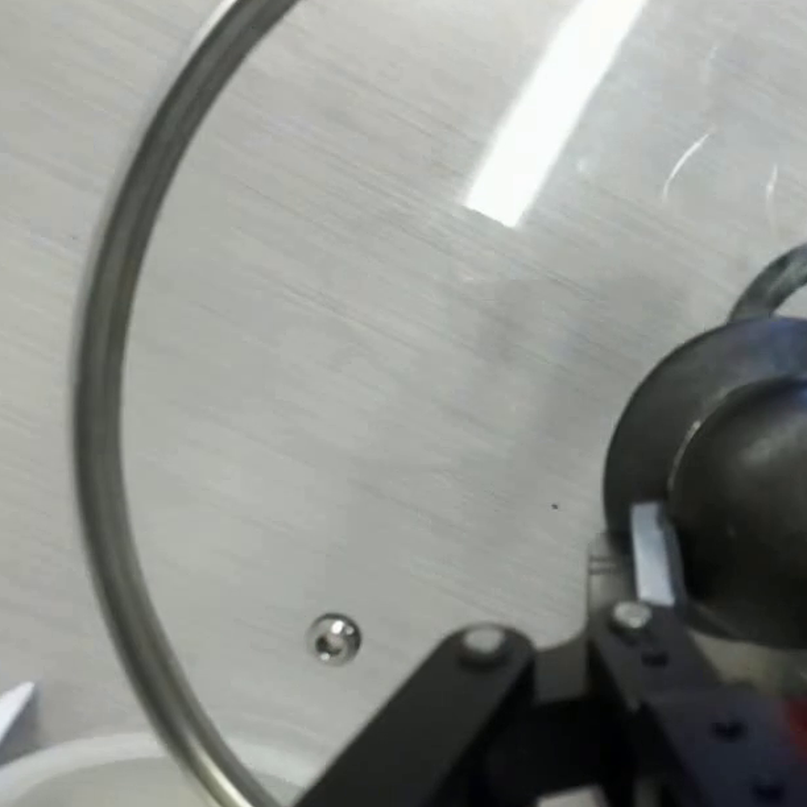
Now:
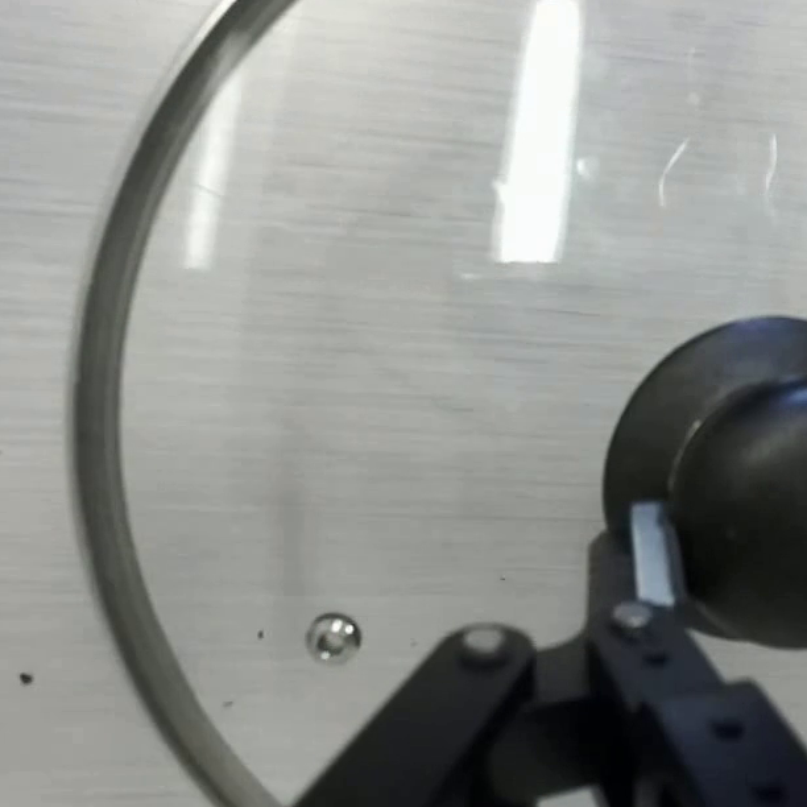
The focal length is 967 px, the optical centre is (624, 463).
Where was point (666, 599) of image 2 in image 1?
on the gripper
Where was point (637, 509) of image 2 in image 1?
on the gripper
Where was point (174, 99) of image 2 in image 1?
moved
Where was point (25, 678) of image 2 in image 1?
out of view
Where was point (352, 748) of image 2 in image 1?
on the gripper
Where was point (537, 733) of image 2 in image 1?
on the gripper
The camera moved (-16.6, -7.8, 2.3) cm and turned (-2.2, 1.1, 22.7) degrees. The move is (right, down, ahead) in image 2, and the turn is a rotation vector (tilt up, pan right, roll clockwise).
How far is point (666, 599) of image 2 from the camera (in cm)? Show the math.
Match in image 1: it moves with the camera, so can't triangulate
Depth ≈ 13.2 cm
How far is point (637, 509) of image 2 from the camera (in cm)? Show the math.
Match in image 1: it moves with the camera, so can't triangulate
Depth ≈ 16.1 cm
